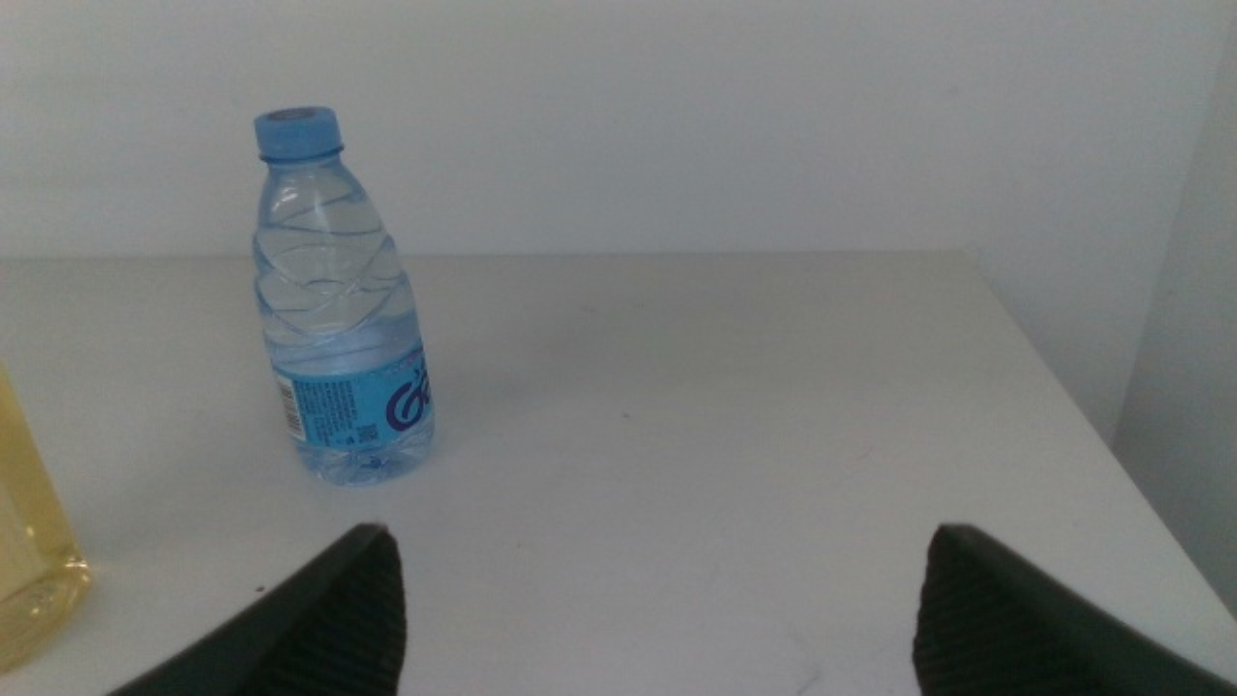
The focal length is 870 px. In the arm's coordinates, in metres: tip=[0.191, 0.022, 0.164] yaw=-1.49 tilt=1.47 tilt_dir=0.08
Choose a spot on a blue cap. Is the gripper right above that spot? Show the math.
Blue cap: at (298, 132)
Where the gripper would land: below the image
Gap right in the image ≈ -0.130 m
Gap up in the image ≈ 0.245 m
Image right, in the arm's axes = (cos(yaw), sin(yaw)) = (cos(-1.49), sin(-1.49)) = (0.081, -0.997)
Image up, in the arm's axes = (-sin(yaw), cos(yaw)) = (0.997, 0.081)
Move = gap right · image right + gap up · image up = -0.130 · (0.081, -0.997) + 0.245 · (0.997, 0.081) = (0.234, 0.149) m
Target = tip + move = (0.191, 0.022) + (0.234, 0.149) = (0.425, 0.171) m
Length of the move = √(0.234² + 0.149²) = 0.277 m
Lined up (within 0.02 m)? 0.277 ≥ 0.02, so no
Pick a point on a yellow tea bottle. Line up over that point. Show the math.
Yellow tea bottle: at (45, 573)
Where the gripper would land: below the image
Gap right in the image ≈ -0.226 m
Gap up in the image ≈ 0.163 m
Image right, in the arm's axes = (cos(yaw), sin(yaw)) = (cos(-1.49), sin(-1.49)) = (0.081, -0.997)
Image up, in the arm's axes = (-sin(yaw), cos(yaw)) = (0.997, 0.081)
Move = gap right · image right + gap up · image up = -0.226 · (0.081, -0.997) + 0.163 · (0.997, 0.081) = (0.144, 0.239) m
Target = tip + move = (0.191, 0.022) + (0.144, 0.239) = (0.335, 0.261) m
Length of the move = √(0.144² + 0.239²) = 0.279 m
Lined up already (within 0.02 m)? 0.279 ≥ 0.02, so no
